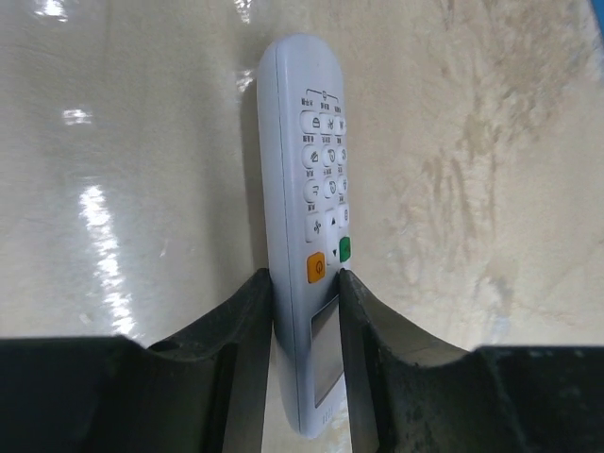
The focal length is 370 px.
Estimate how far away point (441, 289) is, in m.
0.185
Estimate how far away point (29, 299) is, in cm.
13.6
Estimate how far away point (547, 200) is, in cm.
19.3
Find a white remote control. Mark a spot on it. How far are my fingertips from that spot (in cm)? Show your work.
Where the fingertips would meet: at (305, 277), depth: about 14.9 cm
White remote control: at (300, 90), depth: about 11.9 cm
Forward = object depth - fingertip depth = 11.9 - 14.9 = -3.0 cm
Right of the fingertips: about -0.1 cm
Down from the fingertips: about -6.4 cm
Straight-line distance = sqrt(forward^2 + right^2 + down^2) = sqrt((-3.0)^2 + (-0.1)^2 + (-6.4)^2) = 7.1 cm
